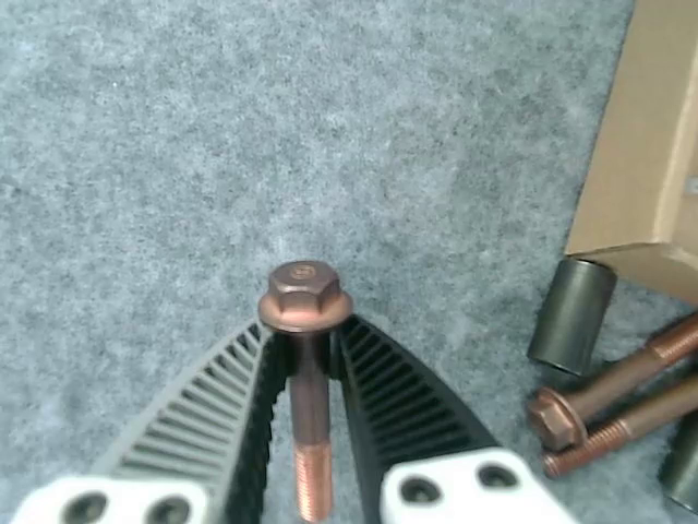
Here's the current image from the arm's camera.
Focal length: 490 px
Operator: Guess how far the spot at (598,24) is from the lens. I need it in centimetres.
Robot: Roughly 17 cm from the viewpoint.
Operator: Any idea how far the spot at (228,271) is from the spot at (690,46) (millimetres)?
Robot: The distance is about 150 mm.
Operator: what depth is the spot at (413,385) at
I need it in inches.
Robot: About 4 in.
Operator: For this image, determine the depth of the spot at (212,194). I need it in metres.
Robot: About 0.16 m.
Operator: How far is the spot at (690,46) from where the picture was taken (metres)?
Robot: About 0.14 m.
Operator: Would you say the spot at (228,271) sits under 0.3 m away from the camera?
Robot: yes
